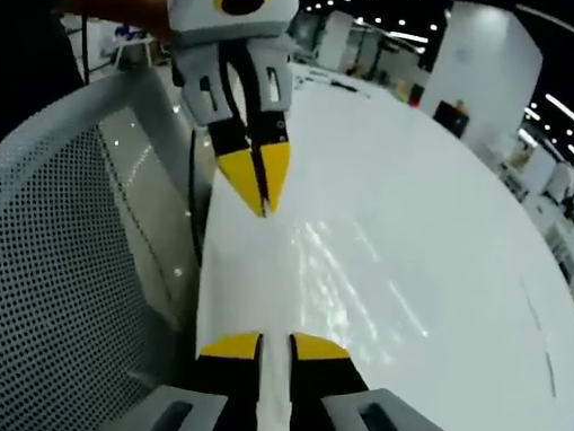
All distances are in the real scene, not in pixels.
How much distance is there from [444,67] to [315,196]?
116.99 inches

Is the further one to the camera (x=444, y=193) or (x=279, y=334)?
(x=444, y=193)

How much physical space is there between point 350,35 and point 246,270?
5.47 metres

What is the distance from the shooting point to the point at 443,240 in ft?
1.05

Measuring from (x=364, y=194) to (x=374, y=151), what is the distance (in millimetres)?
195

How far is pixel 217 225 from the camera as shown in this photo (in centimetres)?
24.4

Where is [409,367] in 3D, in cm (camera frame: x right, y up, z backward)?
(11.8, -14.1, -16.9)

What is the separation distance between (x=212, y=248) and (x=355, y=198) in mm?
217

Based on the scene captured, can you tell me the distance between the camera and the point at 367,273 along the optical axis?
0.24 meters

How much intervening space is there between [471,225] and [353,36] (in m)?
5.22

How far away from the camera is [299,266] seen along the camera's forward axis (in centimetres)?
23.0

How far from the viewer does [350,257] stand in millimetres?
254

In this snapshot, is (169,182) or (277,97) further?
(169,182)

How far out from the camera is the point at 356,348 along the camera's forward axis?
179mm

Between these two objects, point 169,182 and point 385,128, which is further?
point 385,128

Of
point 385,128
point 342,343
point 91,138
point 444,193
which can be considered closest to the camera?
point 91,138

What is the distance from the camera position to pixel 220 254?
218 mm

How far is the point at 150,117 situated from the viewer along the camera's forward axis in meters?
0.20

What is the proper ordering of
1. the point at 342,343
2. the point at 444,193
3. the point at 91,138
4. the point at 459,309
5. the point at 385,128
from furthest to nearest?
the point at 385,128
the point at 444,193
the point at 459,309
the point at 342,343
the point at 91,138

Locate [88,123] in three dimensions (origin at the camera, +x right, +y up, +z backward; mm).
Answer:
(-154, 73, -129)

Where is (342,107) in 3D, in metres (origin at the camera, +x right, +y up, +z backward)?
(0.186, 0.355, -0.720)

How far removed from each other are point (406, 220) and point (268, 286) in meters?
0.24

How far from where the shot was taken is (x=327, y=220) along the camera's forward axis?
28.9 cm
